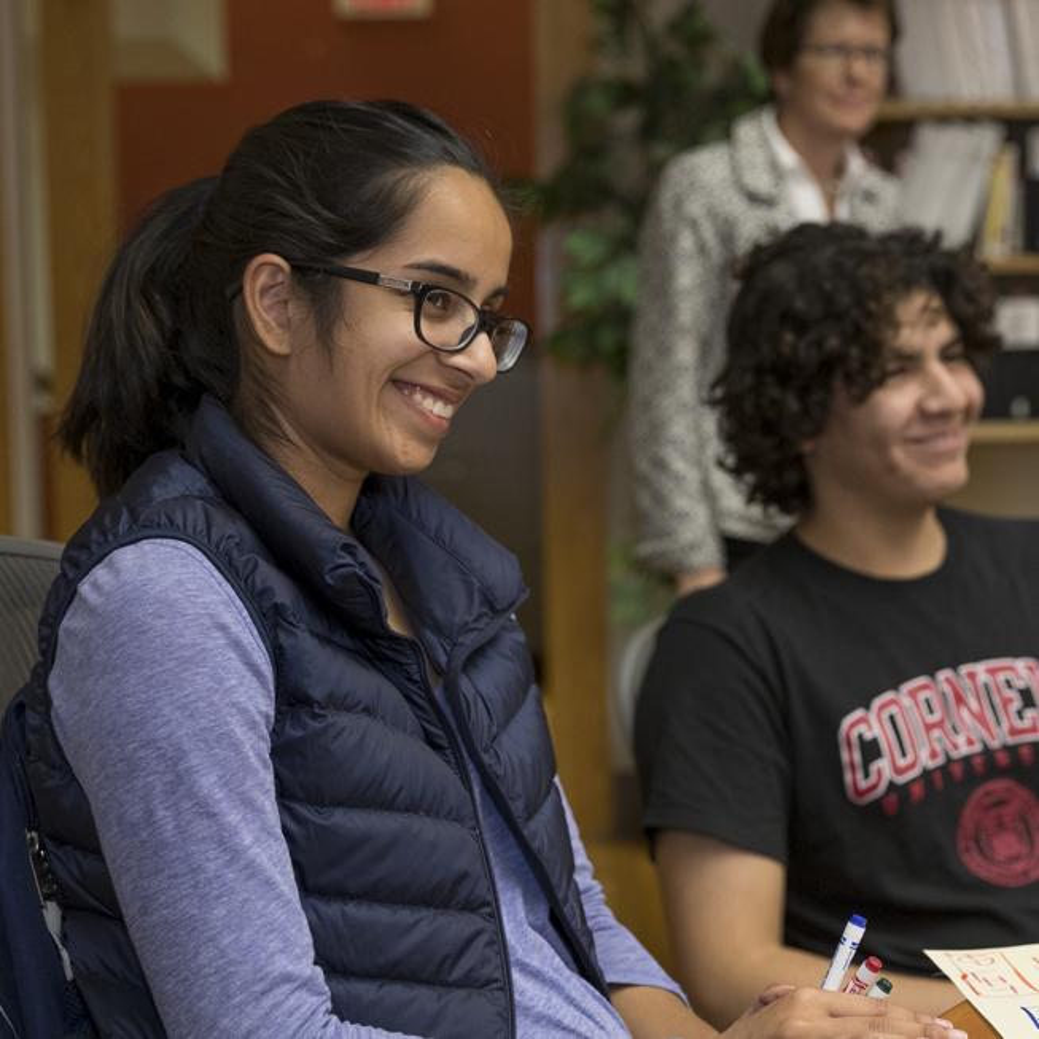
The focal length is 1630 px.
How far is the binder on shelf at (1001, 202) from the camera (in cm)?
374.2
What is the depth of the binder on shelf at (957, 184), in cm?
369.9
